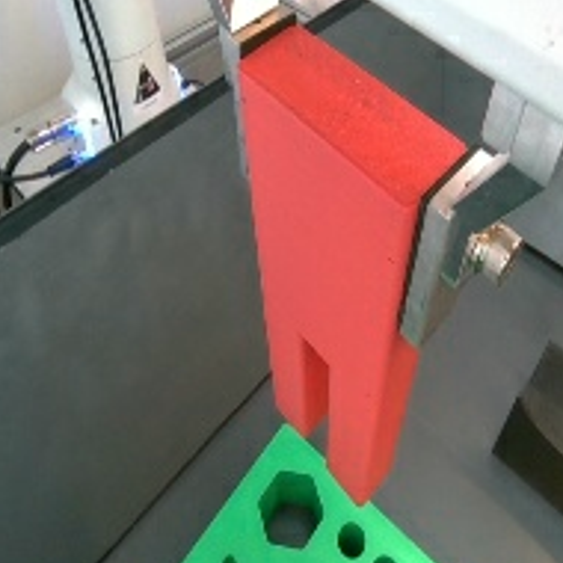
Guess how far the surface at (537, 549) is from the lens. roughly 38.6 centimeters
Distance from the surface at (309, 241) to the surface at (191, 265)? roughly 32.3 centimeters
Looking at this photo, is the surface at (543, 401) or the surface at (309, 241) farther from where the picture was taken? the surface at (543, 401)
The surface at (549, 54) — depth? roughly 6.7 centimeters
What's the range from the camera to the surface at (96, 493)? roughly 40.1 centimeters
